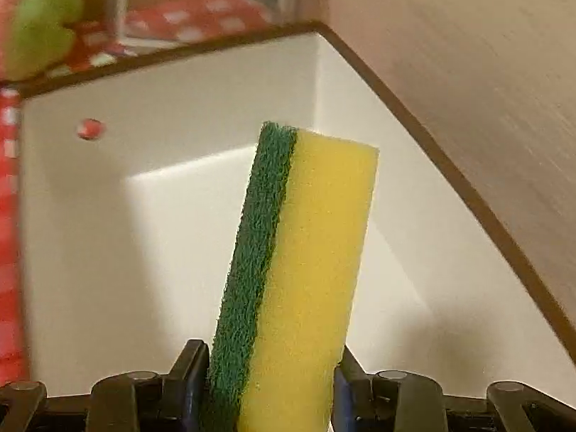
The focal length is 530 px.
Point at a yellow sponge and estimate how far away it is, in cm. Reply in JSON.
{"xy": [288, 299], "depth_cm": 11.9}
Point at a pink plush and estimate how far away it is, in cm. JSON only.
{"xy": [3, 7], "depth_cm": 46.8}
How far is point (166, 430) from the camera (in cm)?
9.3
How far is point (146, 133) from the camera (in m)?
0.42
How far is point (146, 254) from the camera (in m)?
0.40
